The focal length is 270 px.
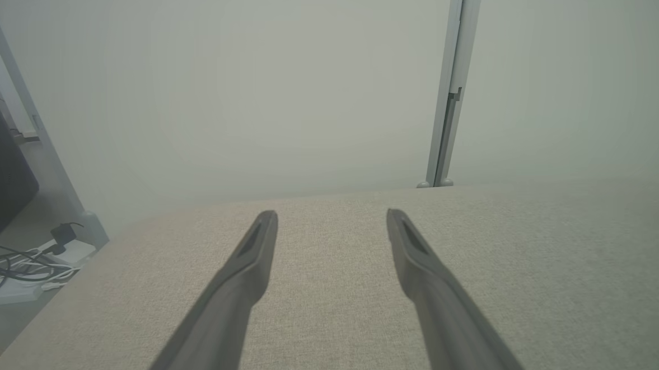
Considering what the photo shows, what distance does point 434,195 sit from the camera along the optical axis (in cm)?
47.0

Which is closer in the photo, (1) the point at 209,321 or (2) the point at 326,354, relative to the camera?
(1) the point at 209,321

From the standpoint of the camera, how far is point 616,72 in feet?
2.377

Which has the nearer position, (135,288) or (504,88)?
(135,288)

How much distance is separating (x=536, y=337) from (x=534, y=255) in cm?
12.0

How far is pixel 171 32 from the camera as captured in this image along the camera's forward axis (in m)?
0.590

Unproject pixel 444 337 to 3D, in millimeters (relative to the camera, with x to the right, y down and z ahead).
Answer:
(26, 35, 59)

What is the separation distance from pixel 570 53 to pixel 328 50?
64.8cm

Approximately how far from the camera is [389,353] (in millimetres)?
223

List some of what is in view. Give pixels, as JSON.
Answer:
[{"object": "power strip", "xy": [18, 292]}]

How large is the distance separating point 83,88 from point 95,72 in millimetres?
49

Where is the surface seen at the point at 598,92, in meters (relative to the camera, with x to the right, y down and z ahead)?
(0.780, -0.270, 0.745)

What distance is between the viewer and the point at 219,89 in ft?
2.127

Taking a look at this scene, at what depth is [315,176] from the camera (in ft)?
2.510

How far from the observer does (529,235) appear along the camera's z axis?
350mm

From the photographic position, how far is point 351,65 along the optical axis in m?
0.660

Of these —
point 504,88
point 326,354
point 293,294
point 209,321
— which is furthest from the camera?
point 504,88

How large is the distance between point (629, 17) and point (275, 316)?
110.5cm
